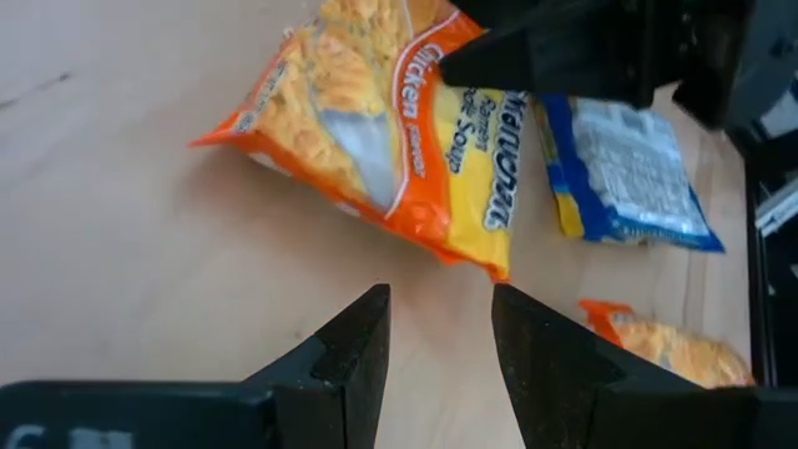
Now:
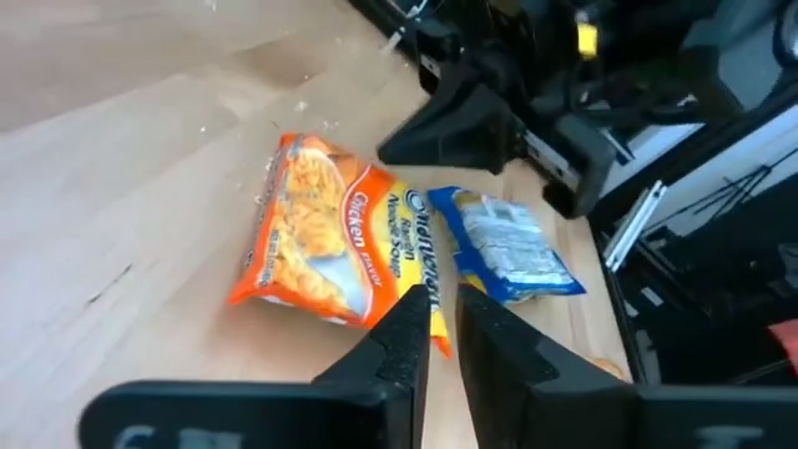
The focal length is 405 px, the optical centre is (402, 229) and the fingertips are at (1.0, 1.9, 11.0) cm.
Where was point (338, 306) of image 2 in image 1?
[351, 187]
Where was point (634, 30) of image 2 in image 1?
out of view
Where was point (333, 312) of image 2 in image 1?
[343, 195]
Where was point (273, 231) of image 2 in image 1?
[281, 62]
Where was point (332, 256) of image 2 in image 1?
[360, 117]
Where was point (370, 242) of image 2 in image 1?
[427, 115]
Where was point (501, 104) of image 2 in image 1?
out of view
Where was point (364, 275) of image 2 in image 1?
[403, 155]
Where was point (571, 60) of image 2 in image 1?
out of view
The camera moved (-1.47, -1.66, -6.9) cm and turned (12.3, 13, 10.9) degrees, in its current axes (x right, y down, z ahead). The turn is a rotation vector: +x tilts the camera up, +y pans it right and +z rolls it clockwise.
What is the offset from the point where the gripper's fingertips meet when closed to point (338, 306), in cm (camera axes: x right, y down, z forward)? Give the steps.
In image 1: (351, 187)
Lens distortion: small
With the camera's turn undone = (351, 187) rotated by (-12.3, -13, -10.9) degrees = (254, 295)
Shift in x = 254 − 338 = -84 px
Pixels from centre = 254 − 402 = -148 px
Depth = (focal length × move right − pixels from centre × move ahead) / shift = (405 × (-1.47) − (-148) × (-6.9)) / (-84) = (-595.35 − 1021.2) / (-84) = -1616.55 / (-84) = 19.2 cm
Right of the camera = (x − centre x) × depth / focal length = (338 − 402) × 19.2 / 405 = -3.0 cm
Down from the camera = (y − centre y) × depth / focal length = (306 − 229) × 19.2 / 405 = 3.7 cm
Offset = (right, down, depth) − fingertips = (-3.0, 3.7, 19.2) − (1.0, 1.9, 11.0) = (-4.0, 1.8, 8.2) cm
Is that point where the fingertips would close? no
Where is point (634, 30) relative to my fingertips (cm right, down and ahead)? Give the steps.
In image 1: out of view, so can't triangulate
Depth by eye ≈ 24.5 cm
Right of the camera ≈ 14.2 cm
Down from the camera ≈ -12.2 cm
Offset = (right, down, depth) − fingertips = (14.2, -12.2, 24.5) − (1.0, 1.9, 11.0) = (13.2, -14.1, 13.5) cm
Is that point where the fingertips would close? no
